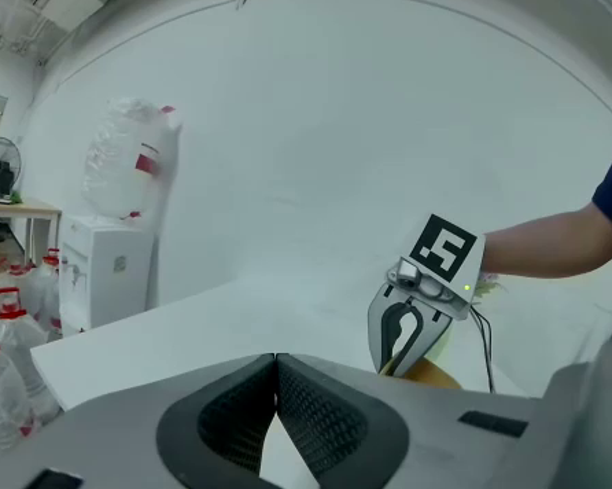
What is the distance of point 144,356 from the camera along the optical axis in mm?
210

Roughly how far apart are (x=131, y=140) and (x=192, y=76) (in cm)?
48.6

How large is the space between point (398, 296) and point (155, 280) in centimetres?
93.5

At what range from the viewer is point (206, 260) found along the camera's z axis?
2.364 feet

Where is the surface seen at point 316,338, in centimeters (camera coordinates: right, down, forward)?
(2.7, 21.2, 44.5)

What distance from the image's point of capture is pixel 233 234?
27.69 inches

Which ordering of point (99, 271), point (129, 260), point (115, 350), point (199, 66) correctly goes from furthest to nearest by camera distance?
point (199, 66) → point (129, 260) → point (99, 271) → point (115, 350)

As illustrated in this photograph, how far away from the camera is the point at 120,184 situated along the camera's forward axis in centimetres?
56.7

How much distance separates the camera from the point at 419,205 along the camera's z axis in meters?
0.619

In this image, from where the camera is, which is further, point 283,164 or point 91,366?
point 283,164

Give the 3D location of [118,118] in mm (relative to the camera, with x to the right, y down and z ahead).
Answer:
(-637, -462, 492)

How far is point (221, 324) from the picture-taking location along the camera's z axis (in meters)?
0.376

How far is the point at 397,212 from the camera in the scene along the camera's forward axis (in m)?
0.628

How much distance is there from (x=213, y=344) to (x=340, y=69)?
93.6cm

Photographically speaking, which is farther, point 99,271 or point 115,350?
point 99,271

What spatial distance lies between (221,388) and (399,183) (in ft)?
2.281

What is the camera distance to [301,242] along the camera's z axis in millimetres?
669

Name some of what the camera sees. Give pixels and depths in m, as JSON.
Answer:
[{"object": "container", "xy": [437, 378], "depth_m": 0.208}]
